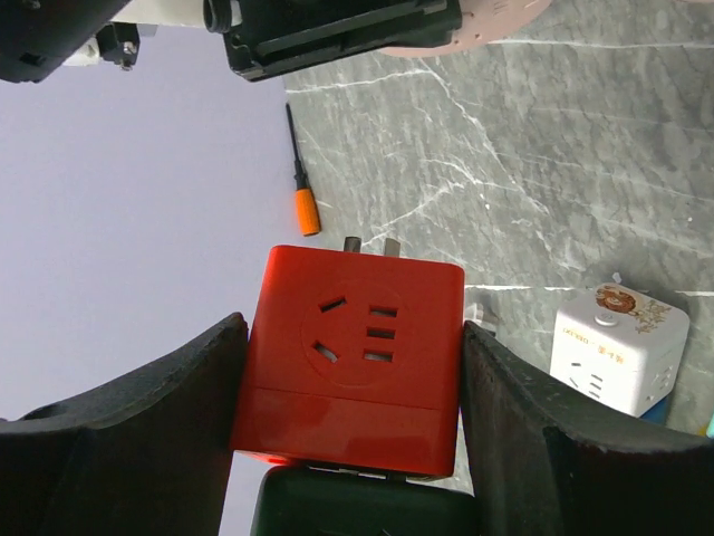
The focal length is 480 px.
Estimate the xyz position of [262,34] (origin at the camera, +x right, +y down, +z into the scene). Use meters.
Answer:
(-0.037, -0.092, 0.190)

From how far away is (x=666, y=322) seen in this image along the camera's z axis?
0.857 ft

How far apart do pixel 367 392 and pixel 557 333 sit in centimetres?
21.2

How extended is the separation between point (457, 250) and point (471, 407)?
32.5 cm

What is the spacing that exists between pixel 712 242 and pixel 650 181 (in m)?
0.048

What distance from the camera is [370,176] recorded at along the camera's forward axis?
0.542m

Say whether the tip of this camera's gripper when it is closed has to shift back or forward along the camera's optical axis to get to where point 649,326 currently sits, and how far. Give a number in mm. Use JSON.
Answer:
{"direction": "forward", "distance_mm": 111}

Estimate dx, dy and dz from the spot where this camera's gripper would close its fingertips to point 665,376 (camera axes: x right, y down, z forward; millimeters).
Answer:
(182, 46, 125)

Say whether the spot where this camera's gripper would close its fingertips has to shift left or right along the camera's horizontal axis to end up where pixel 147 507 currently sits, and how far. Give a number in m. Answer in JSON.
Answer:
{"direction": "left", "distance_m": 0.035}

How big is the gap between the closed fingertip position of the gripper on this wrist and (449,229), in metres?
0.313

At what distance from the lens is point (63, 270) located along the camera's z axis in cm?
55.5

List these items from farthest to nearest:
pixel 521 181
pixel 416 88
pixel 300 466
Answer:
pixel 416 88 → pixel 521 181 → pixel 300 466

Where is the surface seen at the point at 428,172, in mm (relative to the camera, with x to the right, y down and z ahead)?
(68, -90, 452)

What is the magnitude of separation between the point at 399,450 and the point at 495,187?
31.0 centimetres

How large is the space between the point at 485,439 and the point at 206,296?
0.566 metres

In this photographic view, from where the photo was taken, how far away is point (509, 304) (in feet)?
1.319

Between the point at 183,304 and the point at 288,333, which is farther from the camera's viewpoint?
the point at 183,304

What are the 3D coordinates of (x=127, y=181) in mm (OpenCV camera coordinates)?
(-274, -103, 586)

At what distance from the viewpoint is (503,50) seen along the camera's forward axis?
0.346 metres

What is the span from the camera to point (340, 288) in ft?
0.412

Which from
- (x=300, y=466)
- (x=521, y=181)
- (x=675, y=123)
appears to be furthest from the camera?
(x=521, y=181)

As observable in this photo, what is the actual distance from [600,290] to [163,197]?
510 millimetres

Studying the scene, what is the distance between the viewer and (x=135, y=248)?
0.591 meters

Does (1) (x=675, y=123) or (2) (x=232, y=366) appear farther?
(1) (x=675, y=123)

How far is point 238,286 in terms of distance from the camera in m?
0.652

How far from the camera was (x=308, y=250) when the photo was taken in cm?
13.0

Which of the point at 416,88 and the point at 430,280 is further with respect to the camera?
the point at 416,88
